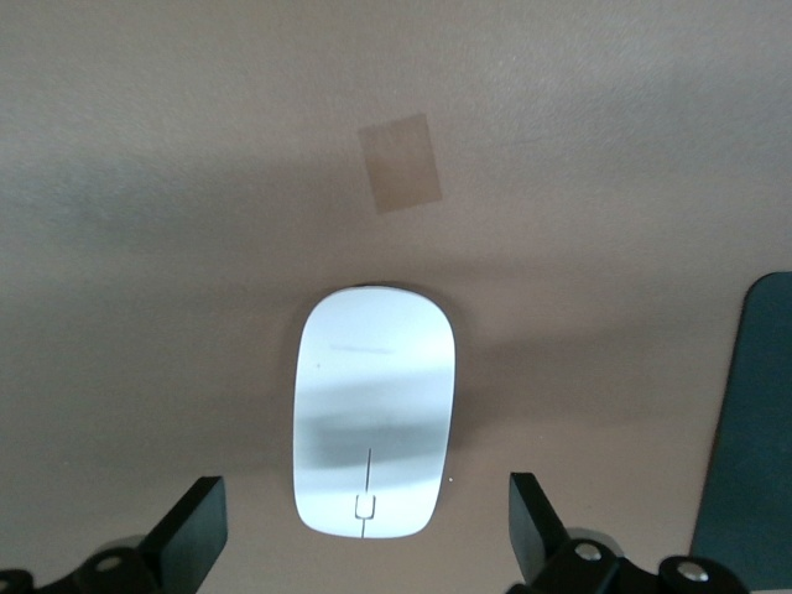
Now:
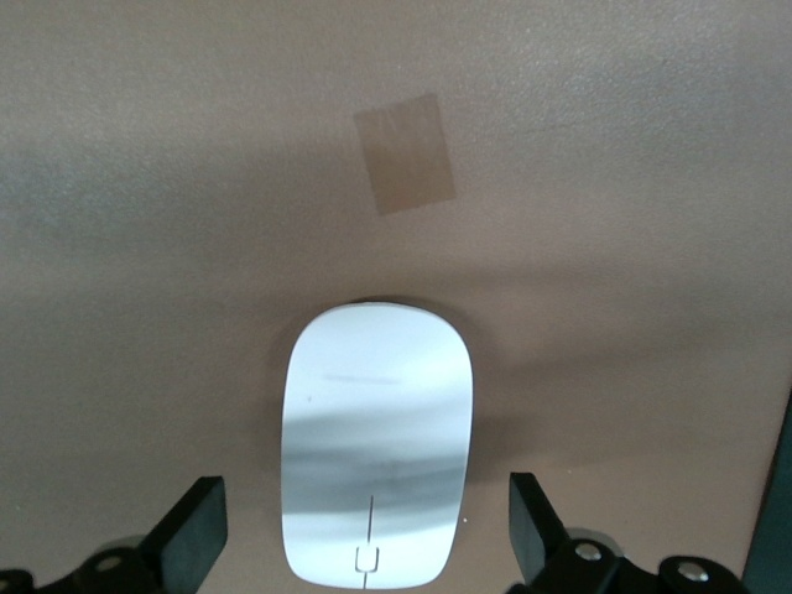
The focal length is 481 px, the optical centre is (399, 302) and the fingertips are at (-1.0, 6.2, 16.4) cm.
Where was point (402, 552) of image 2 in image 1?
[395, 502]
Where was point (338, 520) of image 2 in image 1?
[341, 474]
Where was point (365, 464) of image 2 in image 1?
[364, 425]
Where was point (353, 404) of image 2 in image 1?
[355, 371]
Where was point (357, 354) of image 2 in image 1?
[358, 329]
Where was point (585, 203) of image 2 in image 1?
[551, 205]
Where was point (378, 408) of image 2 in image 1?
[375, 376]
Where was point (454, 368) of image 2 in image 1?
[440, 343]
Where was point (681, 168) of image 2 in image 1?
[630, 177]
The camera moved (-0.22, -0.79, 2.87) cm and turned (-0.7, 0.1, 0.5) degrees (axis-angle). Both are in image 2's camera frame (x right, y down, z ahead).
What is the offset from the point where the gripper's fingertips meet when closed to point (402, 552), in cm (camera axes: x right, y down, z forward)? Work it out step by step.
In image 1: (395, 502)
Lens distortion: small
Corrected for the turn = (395, 502) rotated by (0.7, -0.1, -0.5) degrees = (396, 495)
Shift in y = 495 - 552 = -57 px
Pixels from centre = 495 - 302 = 193 px
Depth = (focal length * move down - pixels from centre * move ahead) / shift = (481 * (-0.79) - 193 * 2.87) / (-57) = (-379.99 - 553.91) / (-57) = -933.9 / (-57) = 16.4 cm
Right of the camera = (x - centre x) * depth / focal length = (402 - 399) * 16.4 / 481 = 0.1 cm
Down from the camera = (y - centre y) * depth / focal length = (552 - 302) * 16.4 / 481 = 8.5 cm
From the fingertips = (right, down, depth) - fingertips = (0.1, 8.5, 16.4) - (-1.0, 6.2, 16.4) = (1.1, 2.3, 0.0) cm
Between the fingers? no
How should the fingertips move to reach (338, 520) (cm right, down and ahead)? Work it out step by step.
In image 1: (341, 474)
Lens distortion: small
Corrected for the turn = (341, 474) rotated by (0.7, -0.1, -0.5) degrees = (342, 468)
Shift in y = 468 - 520 = -52 px
Pixels from centre = 468 - 302 = 166 px
Depth = (focal length * move down - pixels from centre * move ahead) / shift = (481 * (-0.79) - 166 * 2.87) / (-52) = (-379.99 - 476.42) / (-52) = -856.41 / (-52) = 16.5 cm
Right of the camera = (x - centre x) * depth / focal length = (338 - 399) * 16.5 / 481 = -2.1 cm
Down from the camera = (y - centre y) * depth / focal length = (520 - 302) * 16.5 / 481 = 7.5 cm
From the fingertips = (right, down, depth) - fingertips = (-2.1, 7.5, 16.5) - (-1.0, 6.2, 16.4) = (-1.1, 1.3, 0.1) cm
Between the fingers? maybe
